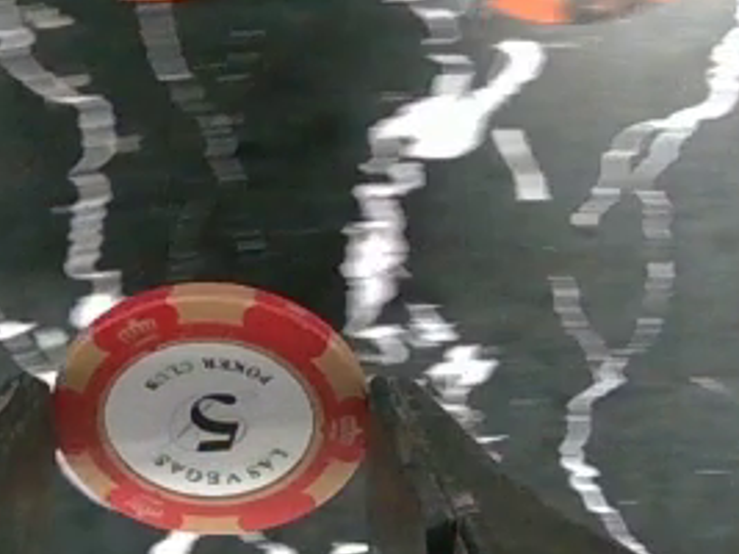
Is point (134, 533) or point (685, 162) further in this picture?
point (134, 533)

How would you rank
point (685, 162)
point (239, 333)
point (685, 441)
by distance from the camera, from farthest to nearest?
point (685, 441) > point (685, 162) > point (239, 333)

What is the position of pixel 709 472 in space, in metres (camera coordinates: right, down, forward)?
(0.052, 0.030, 0.191)

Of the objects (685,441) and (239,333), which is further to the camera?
(685,441)

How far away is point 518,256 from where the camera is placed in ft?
0.556

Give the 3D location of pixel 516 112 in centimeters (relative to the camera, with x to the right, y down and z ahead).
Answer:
(1.9, -2.1, 15.8)

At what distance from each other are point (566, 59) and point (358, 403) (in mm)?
51

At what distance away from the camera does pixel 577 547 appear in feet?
0.303

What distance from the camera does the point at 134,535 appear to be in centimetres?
19.7

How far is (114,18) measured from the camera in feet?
0.494

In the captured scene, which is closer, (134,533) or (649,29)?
(649,29)

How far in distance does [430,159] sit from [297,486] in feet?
0.154

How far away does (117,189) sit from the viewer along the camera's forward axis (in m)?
0.164

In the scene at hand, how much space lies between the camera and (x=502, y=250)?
16.9 cm

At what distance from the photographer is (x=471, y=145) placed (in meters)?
0.160

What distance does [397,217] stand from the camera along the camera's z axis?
0.166m

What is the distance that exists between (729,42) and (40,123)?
0.294ft

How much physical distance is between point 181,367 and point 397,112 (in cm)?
4.5

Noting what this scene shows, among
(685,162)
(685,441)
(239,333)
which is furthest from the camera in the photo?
(685,441)

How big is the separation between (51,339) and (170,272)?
2.2 centimetres

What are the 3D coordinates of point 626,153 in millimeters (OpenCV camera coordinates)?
(33, -16, 161)

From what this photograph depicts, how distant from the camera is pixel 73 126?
15.8cm
